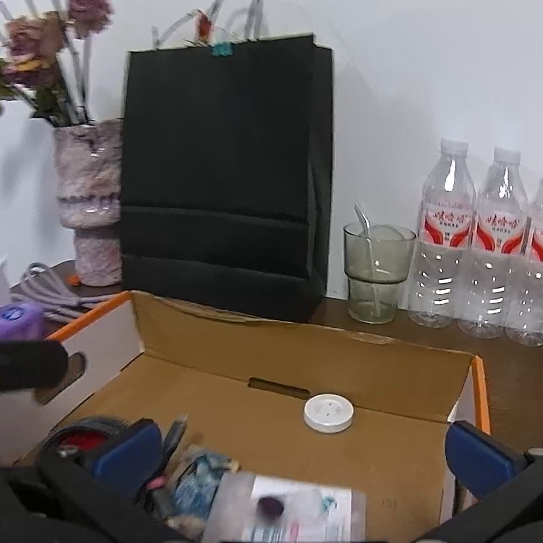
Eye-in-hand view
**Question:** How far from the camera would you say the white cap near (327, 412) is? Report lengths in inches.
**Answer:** roughly 14.1 in

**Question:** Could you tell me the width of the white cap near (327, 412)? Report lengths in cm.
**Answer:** roughly 4.1 cm

